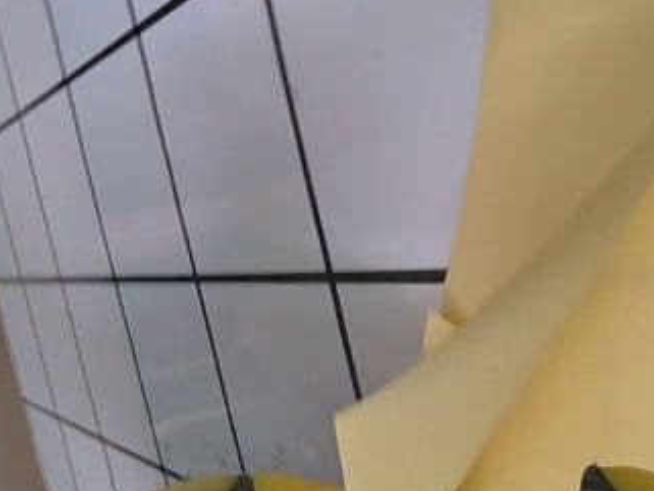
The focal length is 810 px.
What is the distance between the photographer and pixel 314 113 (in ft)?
0.755

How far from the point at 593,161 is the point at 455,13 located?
4.7cm

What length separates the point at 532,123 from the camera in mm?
164

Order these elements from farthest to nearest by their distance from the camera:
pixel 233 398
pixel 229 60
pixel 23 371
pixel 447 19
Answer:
pixel 23 371 → pixel 233 398 → pixel 229 60 → pixel 447 19

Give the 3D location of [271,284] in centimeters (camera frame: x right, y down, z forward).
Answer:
(-1.8, 1.3, 27.6)

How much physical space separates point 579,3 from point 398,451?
9.8 centimetres

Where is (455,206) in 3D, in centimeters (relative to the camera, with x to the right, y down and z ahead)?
(3.1, -0.9, 19.0)

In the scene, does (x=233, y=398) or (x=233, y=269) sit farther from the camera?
(x=233, y=398)

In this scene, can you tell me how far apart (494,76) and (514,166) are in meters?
0.020

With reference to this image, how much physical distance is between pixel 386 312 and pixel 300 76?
7.2 cm

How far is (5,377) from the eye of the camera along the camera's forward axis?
699mm

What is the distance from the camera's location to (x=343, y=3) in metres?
0.207

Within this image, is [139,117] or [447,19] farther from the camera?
[139,117]

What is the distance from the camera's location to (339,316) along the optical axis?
0.810 feet

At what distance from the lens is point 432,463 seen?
173 mm

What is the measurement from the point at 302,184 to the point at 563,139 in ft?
0.336

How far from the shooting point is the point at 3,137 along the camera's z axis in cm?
53.2

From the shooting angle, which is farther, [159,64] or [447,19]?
[159,64]

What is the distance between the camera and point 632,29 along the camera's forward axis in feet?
0.456

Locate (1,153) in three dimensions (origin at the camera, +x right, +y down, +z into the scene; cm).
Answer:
(-21.3, -6.1, 54.7)

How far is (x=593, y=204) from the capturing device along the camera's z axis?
154mm

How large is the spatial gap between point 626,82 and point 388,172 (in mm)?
78

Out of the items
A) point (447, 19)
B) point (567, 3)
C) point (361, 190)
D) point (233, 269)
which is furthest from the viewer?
point (233, 269)
